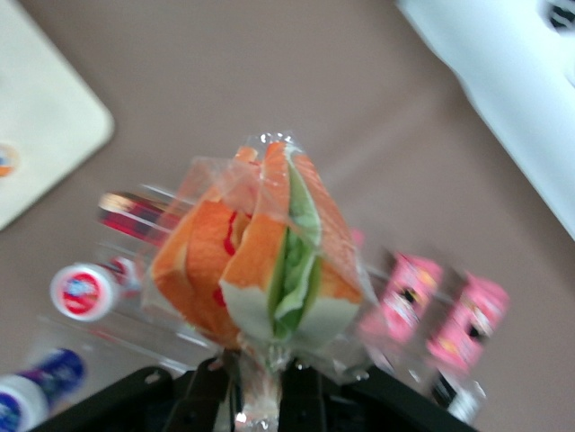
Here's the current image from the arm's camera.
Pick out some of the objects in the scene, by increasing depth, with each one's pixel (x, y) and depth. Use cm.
1. blue bottle: [28, 397], 29.4 cm
2. white capped bottle: [82, 292], 34.6 cm
3. pink candy packet: [413, 282], 45.6 cm
4. pink candy packet: [482, 304], 45.9 cm
5. white laptop: [53, 121], 51.1 cm

